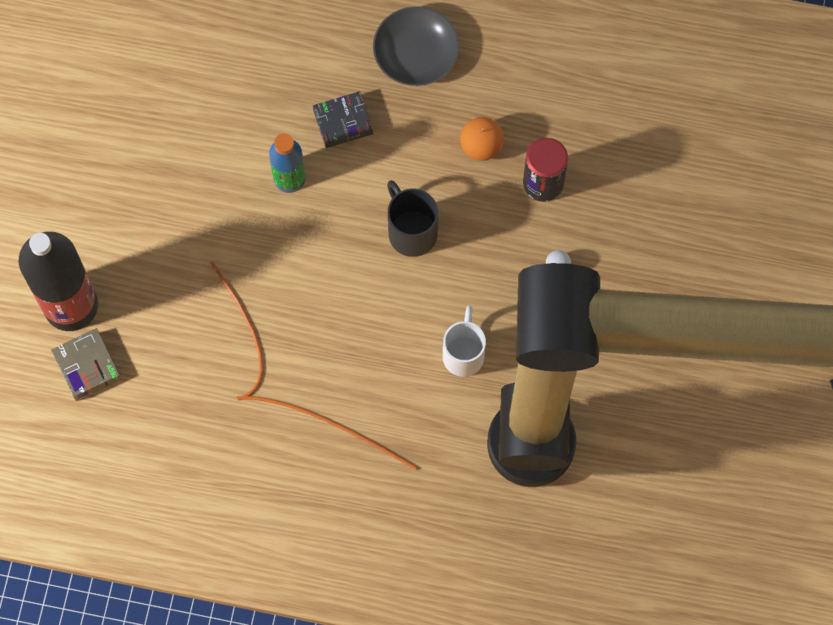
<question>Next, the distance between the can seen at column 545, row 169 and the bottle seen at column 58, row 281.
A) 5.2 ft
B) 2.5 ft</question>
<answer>B)</answer>
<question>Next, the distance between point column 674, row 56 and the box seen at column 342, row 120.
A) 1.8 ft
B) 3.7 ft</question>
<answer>A)</answer>
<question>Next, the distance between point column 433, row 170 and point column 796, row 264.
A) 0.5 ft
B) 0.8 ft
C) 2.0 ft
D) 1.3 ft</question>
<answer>C)</answer>
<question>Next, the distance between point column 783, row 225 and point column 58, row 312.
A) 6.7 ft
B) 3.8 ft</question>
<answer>B)</answer>
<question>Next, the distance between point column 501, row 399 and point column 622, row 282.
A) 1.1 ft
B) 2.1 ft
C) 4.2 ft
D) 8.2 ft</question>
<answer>A)</answer>
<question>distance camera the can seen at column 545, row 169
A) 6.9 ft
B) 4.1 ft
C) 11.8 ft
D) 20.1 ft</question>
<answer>C)</answer>
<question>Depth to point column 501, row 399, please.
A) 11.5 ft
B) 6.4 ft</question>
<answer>A)</answer>
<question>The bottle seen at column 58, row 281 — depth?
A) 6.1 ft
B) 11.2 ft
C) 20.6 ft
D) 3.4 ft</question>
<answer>B)</answer>
